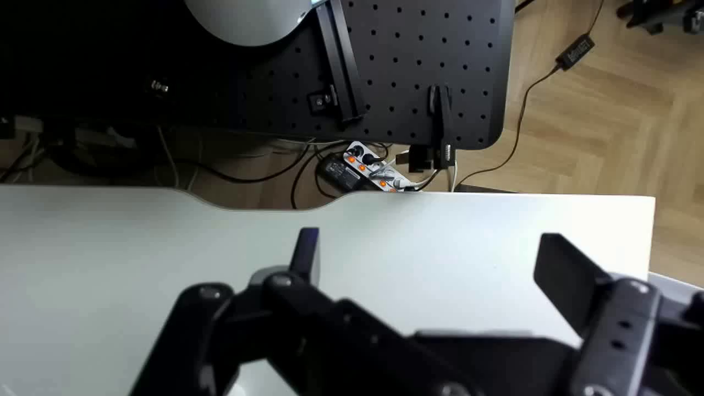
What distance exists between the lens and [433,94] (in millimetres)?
567

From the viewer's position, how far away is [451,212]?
0.604 metres

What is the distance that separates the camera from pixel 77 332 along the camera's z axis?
0.563 metres

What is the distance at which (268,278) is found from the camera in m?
0.117

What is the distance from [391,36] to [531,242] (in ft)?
1.222

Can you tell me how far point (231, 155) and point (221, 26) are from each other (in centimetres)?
95.9

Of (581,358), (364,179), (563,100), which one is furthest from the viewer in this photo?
(563,100)

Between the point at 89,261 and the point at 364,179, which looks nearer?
the point at 89,261

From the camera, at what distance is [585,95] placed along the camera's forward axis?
1.606 meters

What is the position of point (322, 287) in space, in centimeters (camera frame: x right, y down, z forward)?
(-4.6, 12.9, 59.3)

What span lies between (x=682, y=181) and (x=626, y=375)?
2095 millimetres

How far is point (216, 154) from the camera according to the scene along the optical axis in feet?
4.620

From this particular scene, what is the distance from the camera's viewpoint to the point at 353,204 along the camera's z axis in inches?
23.08

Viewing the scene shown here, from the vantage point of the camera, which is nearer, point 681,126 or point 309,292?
point 309,292

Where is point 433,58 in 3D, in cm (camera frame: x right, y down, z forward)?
(11.2, -19.9, 56.7)

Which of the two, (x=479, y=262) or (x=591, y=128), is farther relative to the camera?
(x=591, y=128)

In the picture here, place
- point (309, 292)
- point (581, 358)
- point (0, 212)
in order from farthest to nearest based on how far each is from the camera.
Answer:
point (0, 212), point (309, 292), point (581, 358)

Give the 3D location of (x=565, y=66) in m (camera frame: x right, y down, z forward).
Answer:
(0.825, -0.520, 1.577)

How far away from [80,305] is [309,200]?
936mm

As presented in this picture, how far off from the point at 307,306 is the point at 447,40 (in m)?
0.548

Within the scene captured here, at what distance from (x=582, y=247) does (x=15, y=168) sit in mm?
1412

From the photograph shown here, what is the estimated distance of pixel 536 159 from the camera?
5.262ft

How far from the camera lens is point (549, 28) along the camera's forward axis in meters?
1.565
